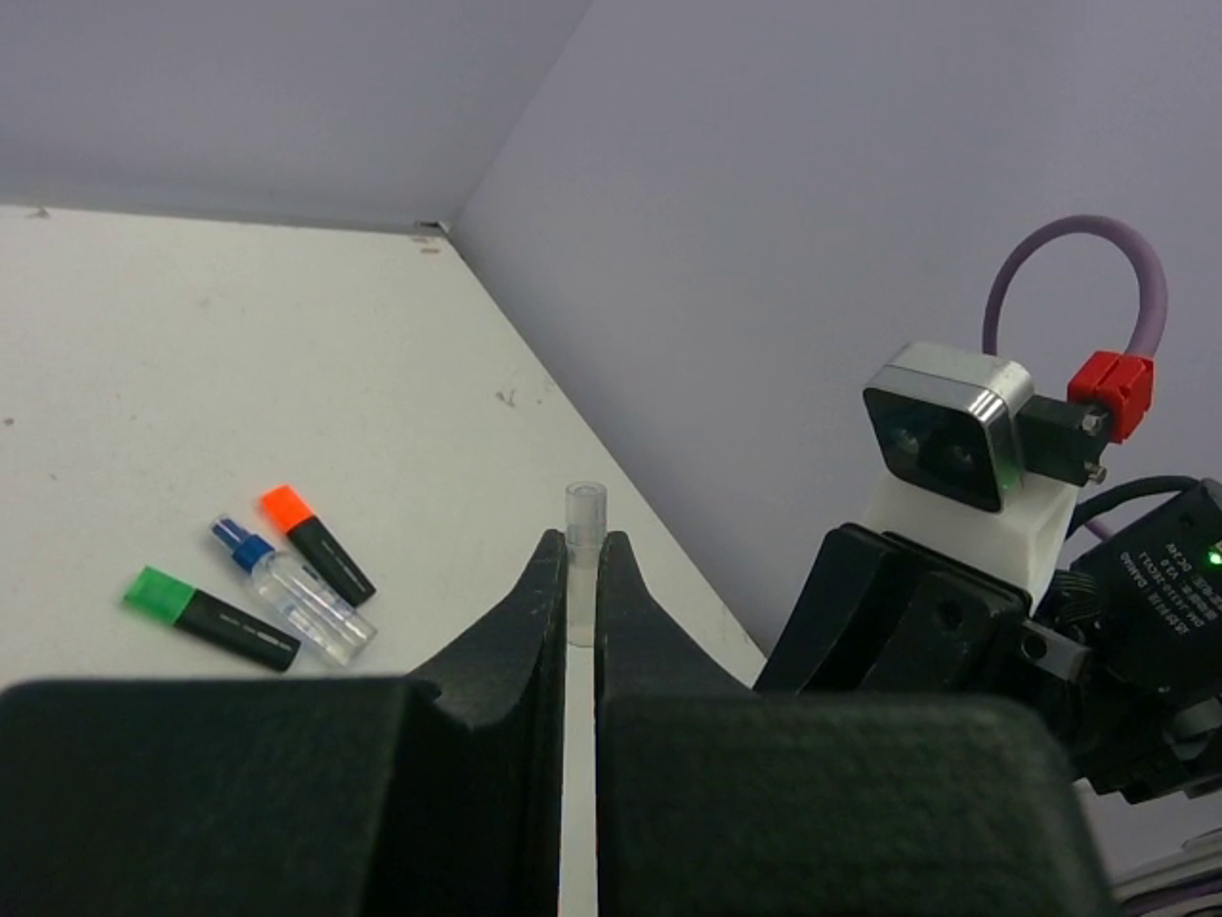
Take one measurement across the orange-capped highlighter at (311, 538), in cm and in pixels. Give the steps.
Physical size ≈ 10.5 cm
Edge pixels: (270, 492), (365, 599)
Size in the image = √((365 − 270)² + (599 − 492)²) = 143 px
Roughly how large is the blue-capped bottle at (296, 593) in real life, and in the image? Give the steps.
Physical size ≈ 12.7 cm
Edge pixels: (216, 522), (359, 649)
Size in the image = √((359 − 216)² + (649 − 522)²) = 191 px
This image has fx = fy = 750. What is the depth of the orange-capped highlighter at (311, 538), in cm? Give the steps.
Distance from the camera = focal length × physical size / size in the image = 750 × 10.5 / 143 = 55.1 cm
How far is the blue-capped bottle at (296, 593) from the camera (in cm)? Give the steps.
Distance from the camera = focal length × physical size / size in the image = 750 × 12.7 / 191 = 49.9 cm
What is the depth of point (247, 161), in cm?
71.8
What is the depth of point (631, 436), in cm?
90.4
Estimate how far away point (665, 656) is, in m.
0.09
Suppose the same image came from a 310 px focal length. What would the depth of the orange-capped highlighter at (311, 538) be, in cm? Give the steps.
Distance from the camera = focal length × physical size / size in the image = 310 × 10.5 / 143 = 22.8 cm
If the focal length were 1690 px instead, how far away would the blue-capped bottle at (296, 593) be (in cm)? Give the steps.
Distance from the camera = focal length × physical size / size in the image = 1690 × 12.7 / 191 = 112.4 cm
